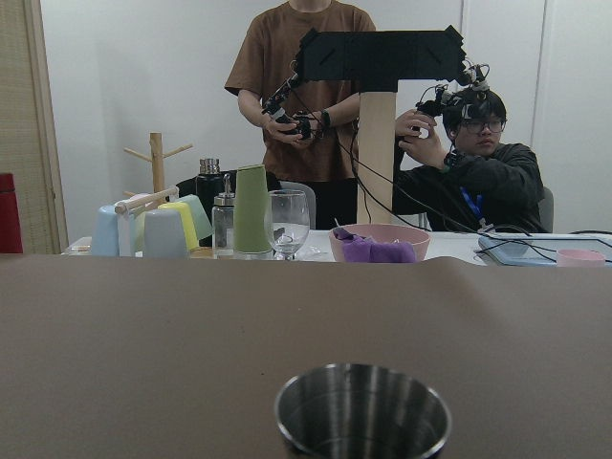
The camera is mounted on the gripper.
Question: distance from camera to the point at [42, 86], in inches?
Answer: 69 inches

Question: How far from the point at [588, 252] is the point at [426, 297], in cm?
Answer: 47 centimeters

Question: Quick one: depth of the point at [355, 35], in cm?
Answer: 115 centimeters

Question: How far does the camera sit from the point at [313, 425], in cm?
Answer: 13 centimeters

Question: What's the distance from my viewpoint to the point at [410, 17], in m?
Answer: 2.38 meters

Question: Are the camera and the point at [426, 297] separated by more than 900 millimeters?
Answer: no

